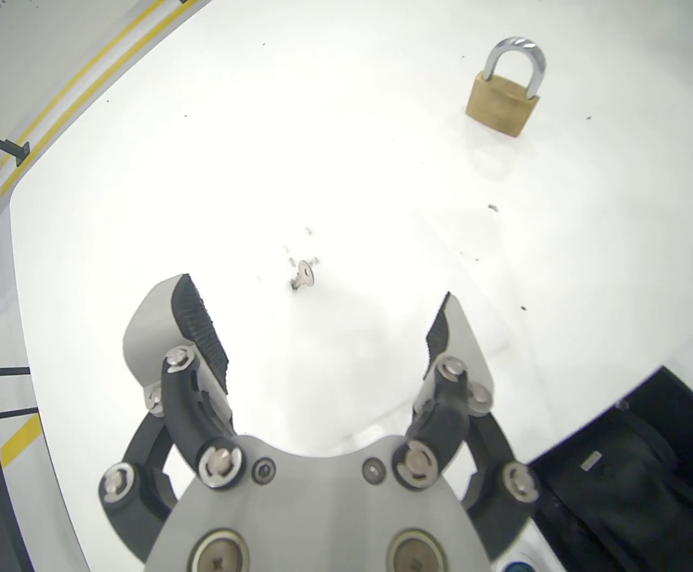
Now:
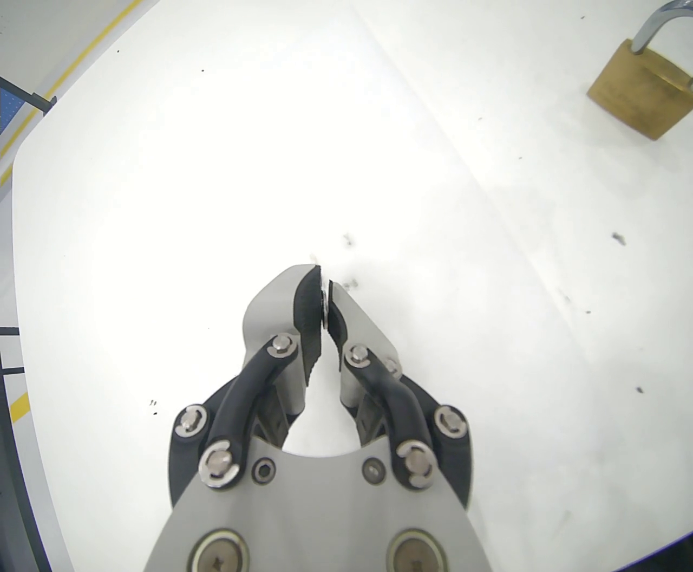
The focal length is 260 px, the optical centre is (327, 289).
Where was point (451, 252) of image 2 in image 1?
[380, 231]
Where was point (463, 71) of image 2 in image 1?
[378, 106]
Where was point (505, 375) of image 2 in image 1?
[426, 311]
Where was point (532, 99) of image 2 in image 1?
[427, 121]
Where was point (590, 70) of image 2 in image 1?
[467, 95]
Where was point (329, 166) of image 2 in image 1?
[289, 180]
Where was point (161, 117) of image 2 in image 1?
[151, 153]
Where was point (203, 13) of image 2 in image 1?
[180, 70]
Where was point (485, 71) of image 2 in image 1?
[393, 105]
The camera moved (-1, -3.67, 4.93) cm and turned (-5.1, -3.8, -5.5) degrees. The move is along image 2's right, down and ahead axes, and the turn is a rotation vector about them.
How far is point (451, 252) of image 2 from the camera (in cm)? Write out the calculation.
Match in image 1: (380, 231)
Lens distortion: small
Without the rotation = (380, 231) rotated by (5.1, 3.8, 5.5) degrees = (406, 211)
Disparity in x = 406 - 451 = -45 px
Pixels from centre = 406 - 327 = 79 px
Depth = (focal length * move right - pixels from centre * move ahead) / disparity = (260 * (-1) - 79 * 4.93) / (-45) = (-260 - 389.47) / (-45) = -649.47 / (-45) = 14.4 cm
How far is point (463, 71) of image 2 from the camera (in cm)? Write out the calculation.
Match in image 1: (378, 106)
Lens distortion: too large to triangulate
Depth: about 15.2 cm
